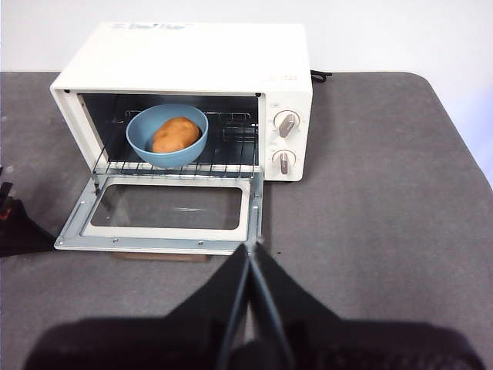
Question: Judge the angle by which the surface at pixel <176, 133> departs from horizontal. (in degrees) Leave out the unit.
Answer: 6

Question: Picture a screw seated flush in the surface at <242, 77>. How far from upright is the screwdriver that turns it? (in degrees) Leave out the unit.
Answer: 1

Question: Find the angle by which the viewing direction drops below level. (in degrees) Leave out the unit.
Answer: 48

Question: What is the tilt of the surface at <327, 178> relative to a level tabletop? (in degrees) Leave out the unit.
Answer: 0

